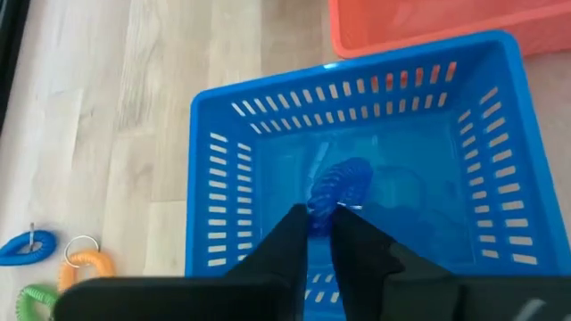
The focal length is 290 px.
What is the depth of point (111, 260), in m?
0.23
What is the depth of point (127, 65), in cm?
26.8
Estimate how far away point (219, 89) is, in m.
0.16
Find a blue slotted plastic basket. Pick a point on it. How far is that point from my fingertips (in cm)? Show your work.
Where the fingertips would meet: pixel (314, 213), depth ≈ 11.0 cm
Blue slotted plastic basket: pixel (215, 179), depth ≈ 16.3 cm
Ahead = object depth - fingertip depth = 16.3 - 11.0 = 5.3 cm
Right of the fingertips ≈ -5.1 cm
Down from the fingertips ≈ -1.0 cm
Straight-line distance = sqrt(ahead^2 + right^2 + down^2) = sqrt(5.3^2 + (-5.1)^2 + (-1.0)^2) = 7.4 cm
